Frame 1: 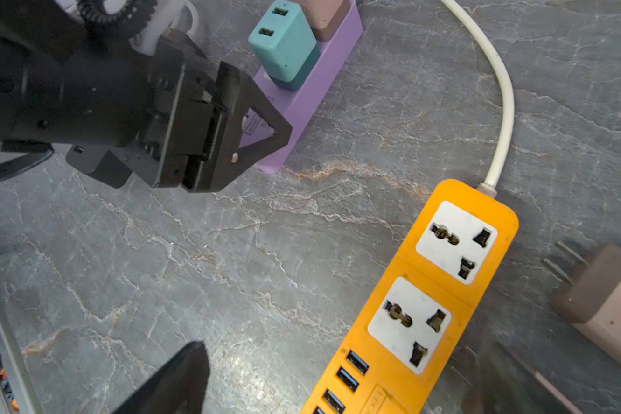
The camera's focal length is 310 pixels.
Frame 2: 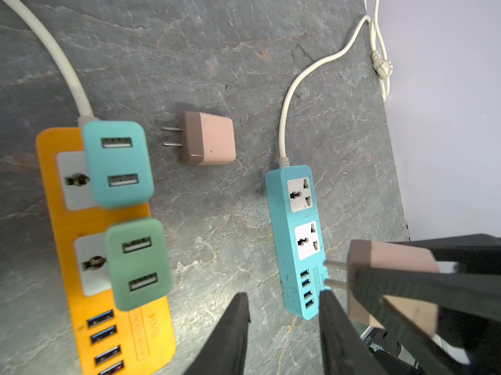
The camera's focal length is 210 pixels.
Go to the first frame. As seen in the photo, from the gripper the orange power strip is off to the right.
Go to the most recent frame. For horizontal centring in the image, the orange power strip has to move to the right.
